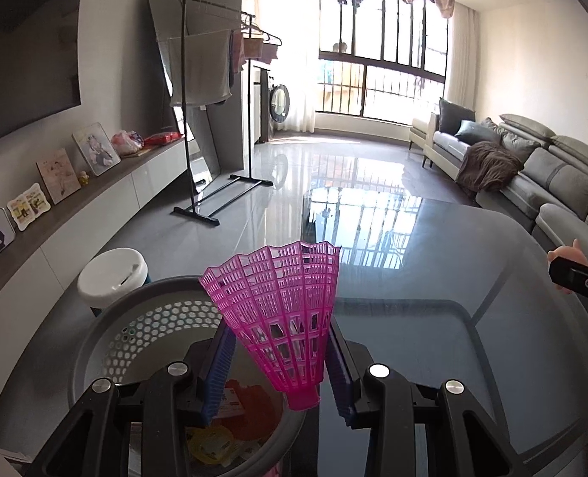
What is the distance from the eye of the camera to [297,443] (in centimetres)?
18.0

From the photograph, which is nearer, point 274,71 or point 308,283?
point 308,283

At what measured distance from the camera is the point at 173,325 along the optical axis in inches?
13.09

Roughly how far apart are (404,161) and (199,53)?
7.791ft

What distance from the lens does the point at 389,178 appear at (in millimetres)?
2123

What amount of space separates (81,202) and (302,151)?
7.188 ft

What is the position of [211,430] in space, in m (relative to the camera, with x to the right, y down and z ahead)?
(-0.127, 0.306, 0.316)

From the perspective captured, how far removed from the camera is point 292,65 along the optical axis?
8.816 ft

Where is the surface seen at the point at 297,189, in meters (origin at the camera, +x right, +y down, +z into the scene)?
(0.026, -0.330, 1.733)

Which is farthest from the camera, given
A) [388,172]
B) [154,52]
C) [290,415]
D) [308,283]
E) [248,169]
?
[388,172]

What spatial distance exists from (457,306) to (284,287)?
1.139 ft

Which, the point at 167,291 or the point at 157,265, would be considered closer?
the point at 167,291

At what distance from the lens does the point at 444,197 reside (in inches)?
73.10

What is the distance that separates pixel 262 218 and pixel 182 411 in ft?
4.39

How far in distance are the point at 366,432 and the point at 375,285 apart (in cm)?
21.2

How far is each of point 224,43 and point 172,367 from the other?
128.3 cm

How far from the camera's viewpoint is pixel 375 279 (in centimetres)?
37.5

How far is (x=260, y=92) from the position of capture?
2388 mm

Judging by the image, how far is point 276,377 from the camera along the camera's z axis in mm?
93

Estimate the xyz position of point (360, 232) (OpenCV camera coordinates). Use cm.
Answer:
(12.5, -1.2, 48.0)

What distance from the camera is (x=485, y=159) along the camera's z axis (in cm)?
125.3

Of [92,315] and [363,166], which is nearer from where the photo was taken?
[92,315]

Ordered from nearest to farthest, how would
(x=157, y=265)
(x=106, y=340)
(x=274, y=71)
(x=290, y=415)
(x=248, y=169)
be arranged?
(x=290, y=415) → (x=106, y=340) → (x=157, y=265) → (x=248, y=169) → (x=274, y=71)
